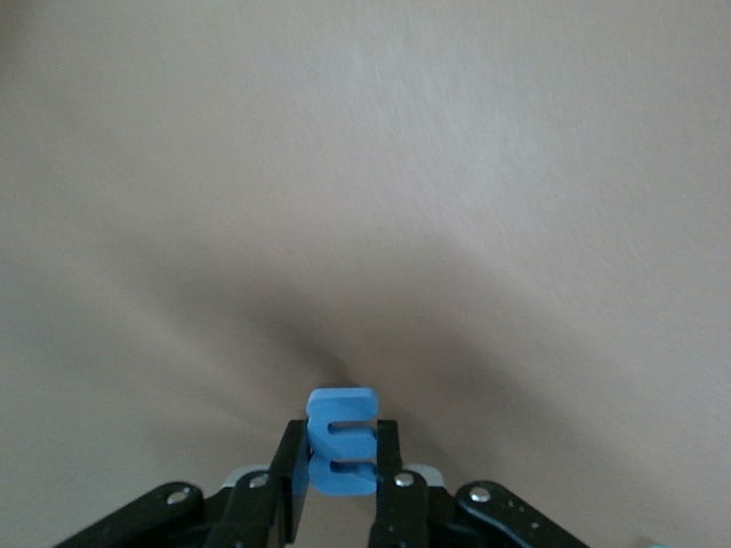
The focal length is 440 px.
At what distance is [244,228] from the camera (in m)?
0.165

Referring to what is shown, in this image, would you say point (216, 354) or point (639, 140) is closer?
point (639, 140)

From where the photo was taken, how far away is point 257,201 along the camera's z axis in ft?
0.536

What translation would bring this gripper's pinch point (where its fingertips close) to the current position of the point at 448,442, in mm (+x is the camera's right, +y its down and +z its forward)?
(40, 0, 3)

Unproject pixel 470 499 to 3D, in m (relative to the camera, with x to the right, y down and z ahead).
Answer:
(0.025, 0.054, 0.107)

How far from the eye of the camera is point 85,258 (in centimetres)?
17.2

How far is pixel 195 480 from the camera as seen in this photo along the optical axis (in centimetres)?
17.8

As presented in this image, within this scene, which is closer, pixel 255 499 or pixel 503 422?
pixel 255 499

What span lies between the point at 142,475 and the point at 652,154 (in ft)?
0.749

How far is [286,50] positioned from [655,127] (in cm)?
13.0

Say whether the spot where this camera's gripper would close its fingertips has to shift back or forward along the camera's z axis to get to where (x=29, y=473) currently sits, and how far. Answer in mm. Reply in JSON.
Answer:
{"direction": "forward", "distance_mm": 20}

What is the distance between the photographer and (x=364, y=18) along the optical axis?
0.153 metres

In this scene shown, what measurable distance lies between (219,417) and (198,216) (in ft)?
0.259

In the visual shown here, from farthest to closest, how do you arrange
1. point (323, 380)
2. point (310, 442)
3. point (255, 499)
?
point (323, 380) > point (310, 442) > point (255, 499)

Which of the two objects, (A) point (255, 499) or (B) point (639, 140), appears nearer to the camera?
(A) point (255, 499)

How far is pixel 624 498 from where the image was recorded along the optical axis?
0.164m

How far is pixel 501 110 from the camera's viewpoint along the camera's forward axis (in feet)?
0.499

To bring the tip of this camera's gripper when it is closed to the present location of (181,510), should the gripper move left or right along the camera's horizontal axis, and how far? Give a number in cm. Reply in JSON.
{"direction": "left", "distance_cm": 3.4}

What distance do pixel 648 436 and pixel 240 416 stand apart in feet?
0.502

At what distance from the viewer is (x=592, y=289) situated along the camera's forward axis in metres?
0.156

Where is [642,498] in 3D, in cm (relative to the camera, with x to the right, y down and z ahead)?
(10.2, 8.2, 16.3)

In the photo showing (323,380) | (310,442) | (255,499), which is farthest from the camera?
(323,380)

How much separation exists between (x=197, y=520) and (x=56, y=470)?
0.119 metres

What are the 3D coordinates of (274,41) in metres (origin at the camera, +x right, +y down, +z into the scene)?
(-0.034, -0.084, 0.156)

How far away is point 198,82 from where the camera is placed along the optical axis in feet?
0.526

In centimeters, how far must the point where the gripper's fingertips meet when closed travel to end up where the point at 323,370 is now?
2.9

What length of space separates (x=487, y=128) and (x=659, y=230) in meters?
0.069
